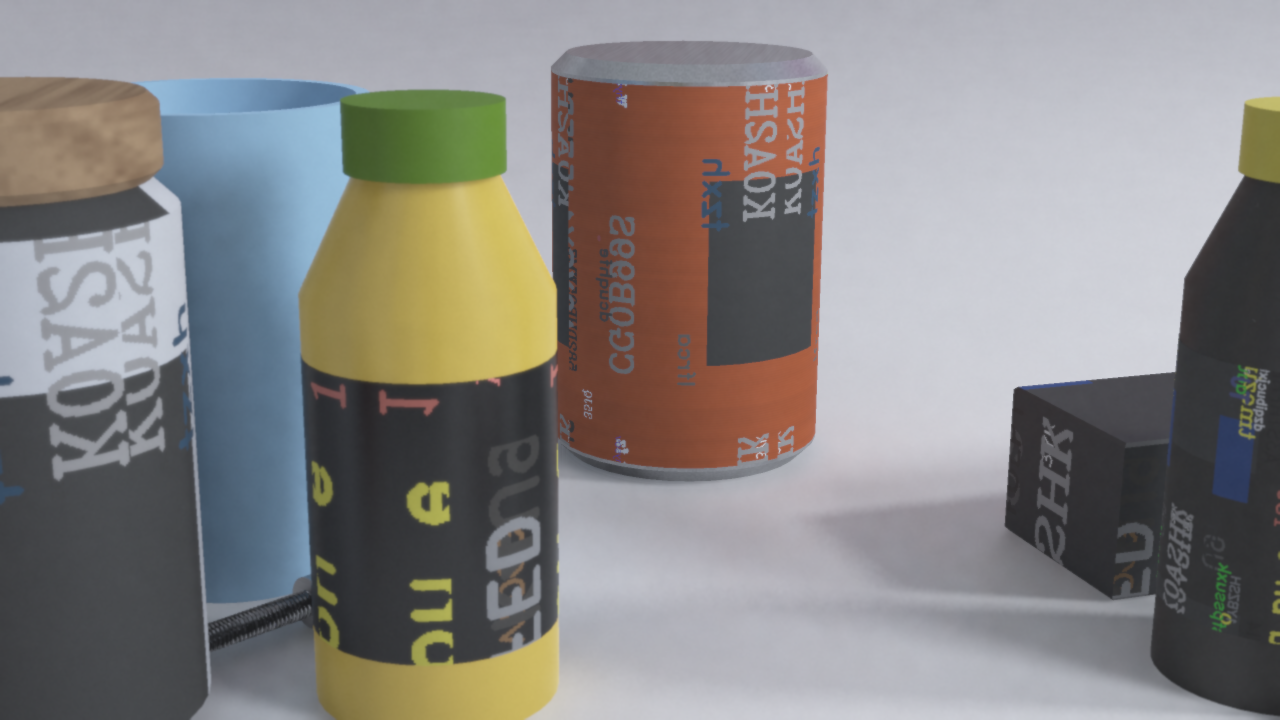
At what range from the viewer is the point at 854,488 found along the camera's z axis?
1.516 ft

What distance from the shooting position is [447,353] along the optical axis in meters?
0.307

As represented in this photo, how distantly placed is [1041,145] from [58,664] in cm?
85.6

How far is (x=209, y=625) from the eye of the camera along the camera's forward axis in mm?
354

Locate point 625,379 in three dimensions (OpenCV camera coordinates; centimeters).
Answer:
(-0.4, 0.5, 45.9)

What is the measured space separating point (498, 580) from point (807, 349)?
172 mm

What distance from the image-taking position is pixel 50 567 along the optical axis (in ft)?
0.958

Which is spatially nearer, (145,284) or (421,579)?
(145,284)

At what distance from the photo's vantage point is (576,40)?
1.721 m

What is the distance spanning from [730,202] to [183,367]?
17.4 centimetres

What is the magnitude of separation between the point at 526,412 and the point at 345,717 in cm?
6.9

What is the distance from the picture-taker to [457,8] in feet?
6.974

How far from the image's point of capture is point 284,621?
366 millimetres

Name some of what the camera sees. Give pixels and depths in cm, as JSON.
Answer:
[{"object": "can", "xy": [687, 254], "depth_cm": 44.6}]

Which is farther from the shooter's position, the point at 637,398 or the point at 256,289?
the point at 637,398

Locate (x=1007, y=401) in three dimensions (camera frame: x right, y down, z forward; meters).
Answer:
(0.113, 0.013, 0.540)

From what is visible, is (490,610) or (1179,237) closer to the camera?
(490,610)

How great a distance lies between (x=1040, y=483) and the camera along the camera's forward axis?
0.416 meters
